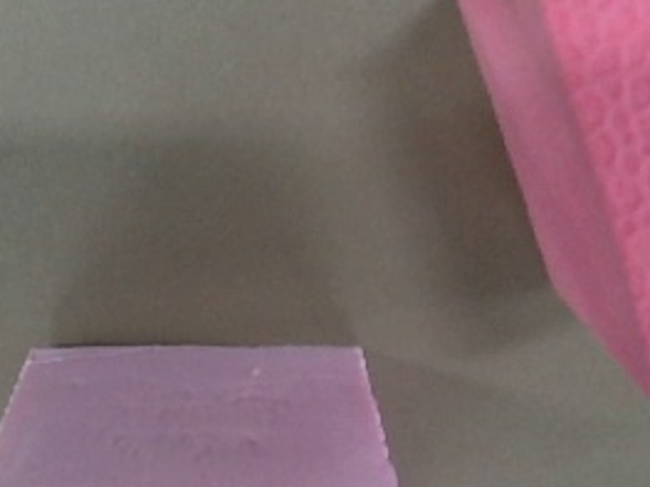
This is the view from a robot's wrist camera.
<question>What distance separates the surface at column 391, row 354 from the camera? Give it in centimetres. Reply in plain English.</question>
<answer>The distance between the lens and the surface at column 391, row 354 is 18.4 centimeters.</answer>
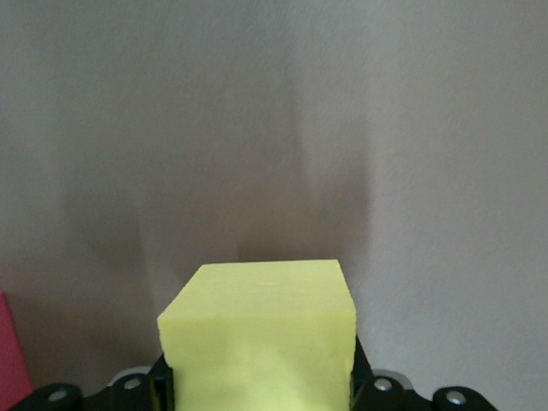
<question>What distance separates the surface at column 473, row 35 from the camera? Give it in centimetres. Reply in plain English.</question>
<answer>The distance between the lens and the surface at column 473, row 35 is 16.6 centimeters.</answer>
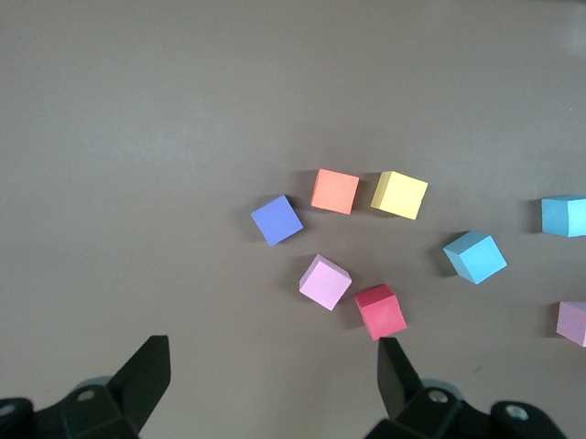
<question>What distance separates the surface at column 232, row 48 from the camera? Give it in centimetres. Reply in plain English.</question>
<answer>The distance between the lens and the surface at column 232, row 48 is 58.1 centimeters.</answer>
